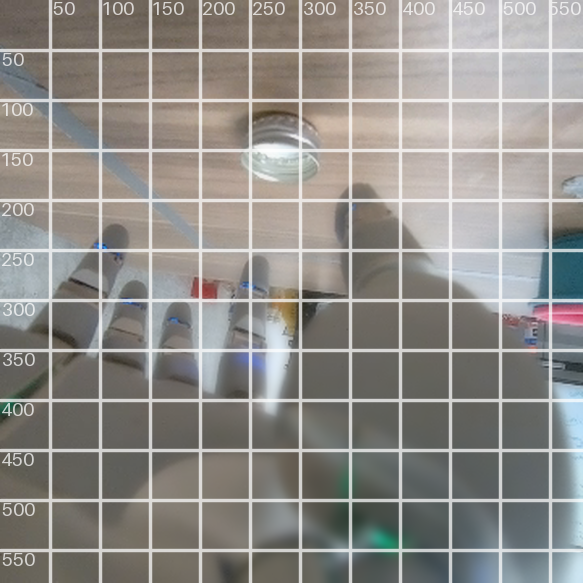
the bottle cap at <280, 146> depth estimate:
16.4cm
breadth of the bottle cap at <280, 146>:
3.6cm
